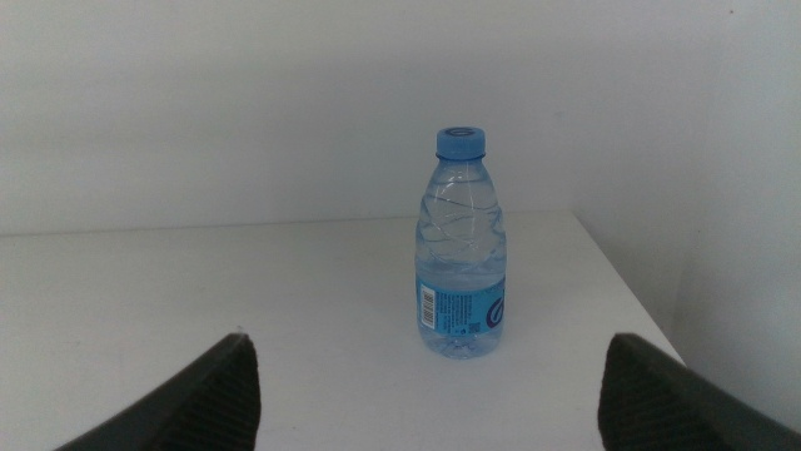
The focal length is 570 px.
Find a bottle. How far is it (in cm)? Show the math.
Position in the image: (459, 254)
Edge pixels: (461, 127), (461, 357)
Span in the image = 357 − 127 = 230 px
True span ≈ 16.9 cm
Distance from the camera = focal length × true span ÷ span in the image = 570 × 16.9 ÷ 230 = 41.9 cm
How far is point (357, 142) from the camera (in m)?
0.62
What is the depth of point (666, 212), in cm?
66.3
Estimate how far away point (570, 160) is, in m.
0.63
